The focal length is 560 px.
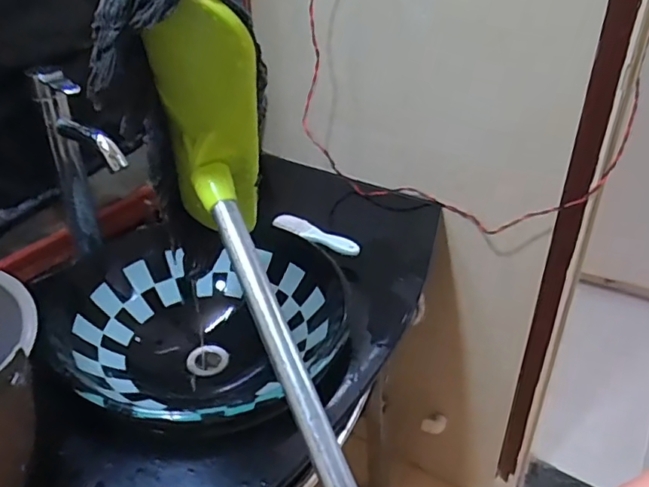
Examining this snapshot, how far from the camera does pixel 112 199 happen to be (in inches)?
38.05

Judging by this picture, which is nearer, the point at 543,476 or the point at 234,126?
the point at 234,126

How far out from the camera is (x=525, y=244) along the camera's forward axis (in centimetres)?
102.0

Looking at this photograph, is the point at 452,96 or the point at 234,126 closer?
the point at 234,126

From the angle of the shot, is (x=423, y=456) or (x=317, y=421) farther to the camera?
(x=423, y=456)

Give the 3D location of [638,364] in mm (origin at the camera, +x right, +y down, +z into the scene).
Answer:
(917, 354, 1653)

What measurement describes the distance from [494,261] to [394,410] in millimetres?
458

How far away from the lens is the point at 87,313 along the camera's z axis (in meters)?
0.786

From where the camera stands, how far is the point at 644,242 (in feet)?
6.183

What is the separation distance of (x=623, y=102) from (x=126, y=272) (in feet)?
2.577

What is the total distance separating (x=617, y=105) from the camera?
819mm

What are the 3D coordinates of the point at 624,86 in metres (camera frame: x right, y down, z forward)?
(0.426, -0.224, 0.795)

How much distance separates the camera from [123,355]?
788mm

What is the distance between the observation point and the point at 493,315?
1.156 meters

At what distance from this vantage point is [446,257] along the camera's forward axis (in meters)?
1.083

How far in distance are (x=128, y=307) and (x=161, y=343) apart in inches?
5.24

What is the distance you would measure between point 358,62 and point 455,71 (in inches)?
9.33

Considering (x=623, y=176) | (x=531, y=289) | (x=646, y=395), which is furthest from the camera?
(x=623, y=176)

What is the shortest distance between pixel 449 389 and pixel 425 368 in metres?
0.078

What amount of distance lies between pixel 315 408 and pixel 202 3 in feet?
1.012

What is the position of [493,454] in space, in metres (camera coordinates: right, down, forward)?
(0.392, 0.490, 1.310)

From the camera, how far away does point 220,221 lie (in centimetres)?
49.9

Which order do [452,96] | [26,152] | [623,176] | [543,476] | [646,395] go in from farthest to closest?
[623,176] → [646,395] → [543,476] → [452,96] → [26,152]
